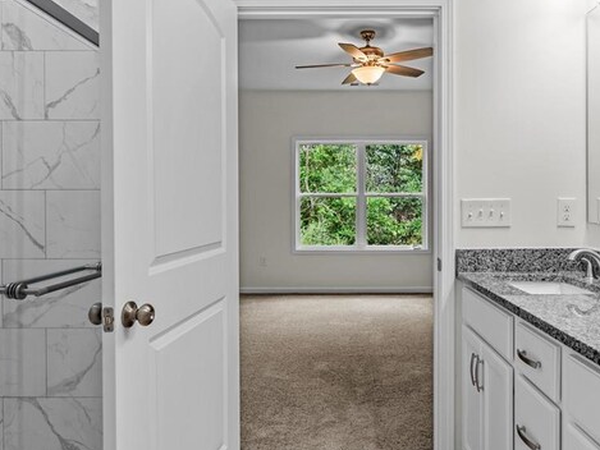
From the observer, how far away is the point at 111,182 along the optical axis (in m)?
1.25

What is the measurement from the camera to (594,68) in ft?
6.64

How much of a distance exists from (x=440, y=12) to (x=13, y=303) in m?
1.96

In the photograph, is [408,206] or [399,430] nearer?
[399,430]

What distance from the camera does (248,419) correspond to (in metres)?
2.73

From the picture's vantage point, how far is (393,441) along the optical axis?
2.44m

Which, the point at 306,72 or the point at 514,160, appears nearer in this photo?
the point at 514,160

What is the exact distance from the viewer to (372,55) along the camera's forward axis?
420 cm

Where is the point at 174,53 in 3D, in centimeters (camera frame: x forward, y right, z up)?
(158, -37, 51)

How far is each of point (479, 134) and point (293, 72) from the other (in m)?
3.99

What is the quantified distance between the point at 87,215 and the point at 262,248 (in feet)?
15.4

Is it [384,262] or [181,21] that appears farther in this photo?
[384,262]

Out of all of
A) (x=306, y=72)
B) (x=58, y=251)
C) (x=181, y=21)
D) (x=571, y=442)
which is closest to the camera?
(x=571, y=442)

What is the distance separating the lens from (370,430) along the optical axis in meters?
2.57

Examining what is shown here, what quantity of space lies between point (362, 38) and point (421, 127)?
2.27 m

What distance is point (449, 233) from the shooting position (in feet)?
7.01

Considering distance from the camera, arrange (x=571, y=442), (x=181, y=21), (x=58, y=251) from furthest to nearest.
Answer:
(x=58, y=251)
(x=181, y=21)
(x=571, y=442)

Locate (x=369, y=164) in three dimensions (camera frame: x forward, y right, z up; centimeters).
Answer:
(675, 91, 79)

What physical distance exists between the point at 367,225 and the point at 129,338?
564 cm

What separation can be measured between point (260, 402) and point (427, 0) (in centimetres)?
225

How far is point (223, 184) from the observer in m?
1.98

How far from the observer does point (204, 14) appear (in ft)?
5.88

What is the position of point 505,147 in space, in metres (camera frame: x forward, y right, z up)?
(2.13, 0.86, 0.33)
